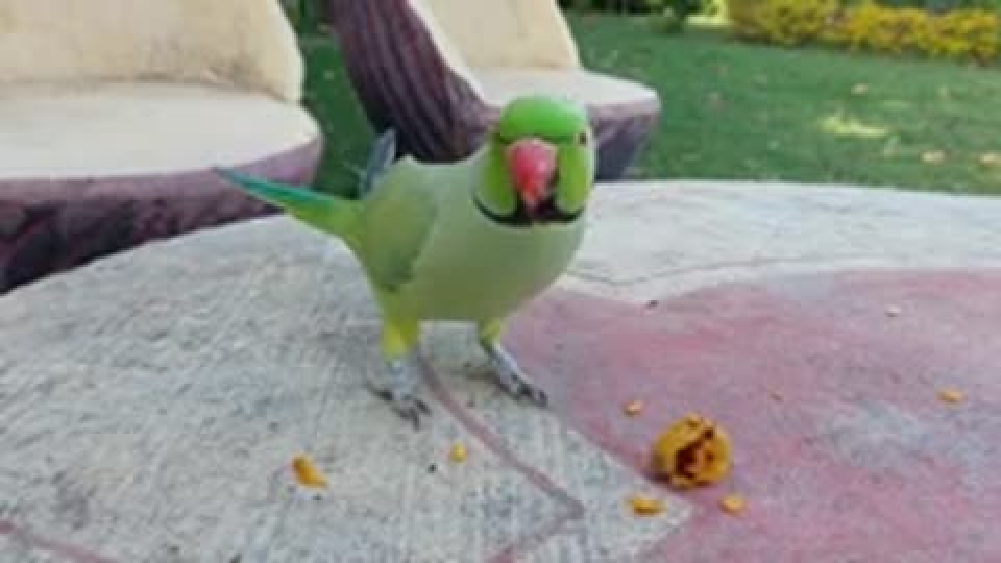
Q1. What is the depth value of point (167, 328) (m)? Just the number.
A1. 0.991

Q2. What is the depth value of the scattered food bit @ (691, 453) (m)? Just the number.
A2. 0.866

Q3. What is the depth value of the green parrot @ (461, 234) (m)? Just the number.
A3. 0.859

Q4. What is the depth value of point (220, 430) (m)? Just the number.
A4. 0.887

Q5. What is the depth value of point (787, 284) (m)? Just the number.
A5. 1.108

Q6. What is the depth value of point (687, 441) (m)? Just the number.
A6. 0.868

